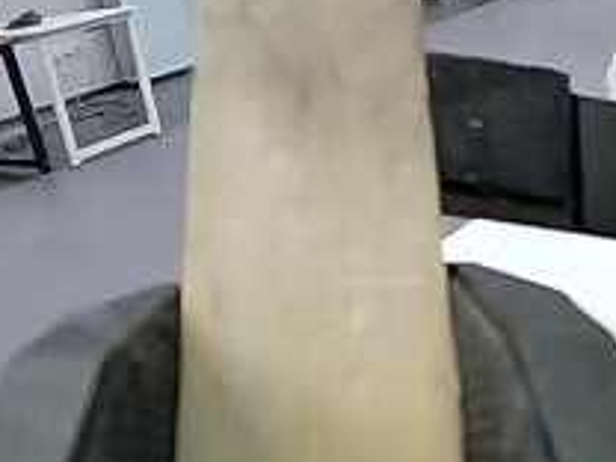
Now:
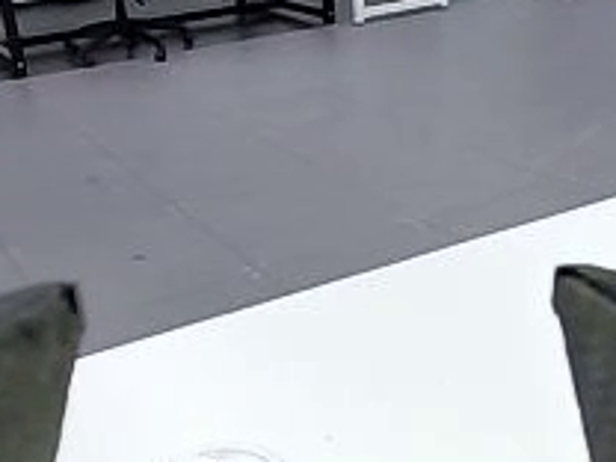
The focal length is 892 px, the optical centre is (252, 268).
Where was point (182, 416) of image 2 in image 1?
out of view
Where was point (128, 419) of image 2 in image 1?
out of view
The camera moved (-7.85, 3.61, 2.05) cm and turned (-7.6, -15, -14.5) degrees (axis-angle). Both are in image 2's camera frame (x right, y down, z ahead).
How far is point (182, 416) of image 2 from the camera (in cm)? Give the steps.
In image 1: out of view, so can't triangulate
Depth by eye ~ 42.4 cm
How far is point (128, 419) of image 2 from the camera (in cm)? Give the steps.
In image 1: out of view, so can't triangulate
Depth by eye ~ 42.3 cm
